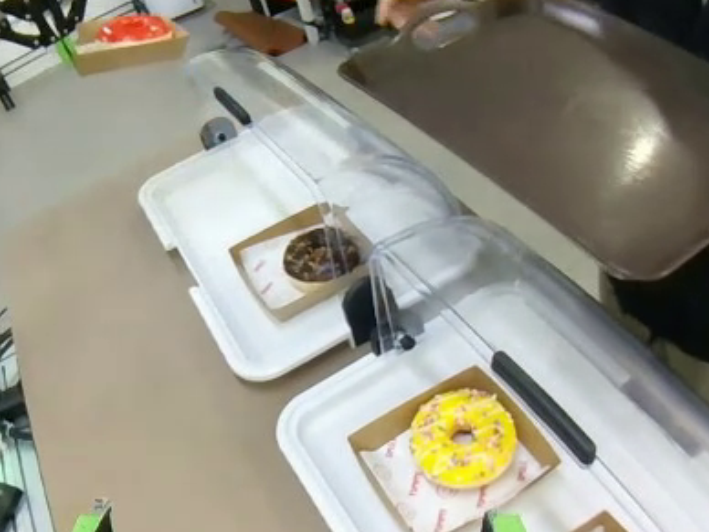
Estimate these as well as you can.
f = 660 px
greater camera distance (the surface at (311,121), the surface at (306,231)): The surface at (311,121)
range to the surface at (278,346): 0.70 m
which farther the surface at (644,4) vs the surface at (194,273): The surface at (194,273)
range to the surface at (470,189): 2.23 m
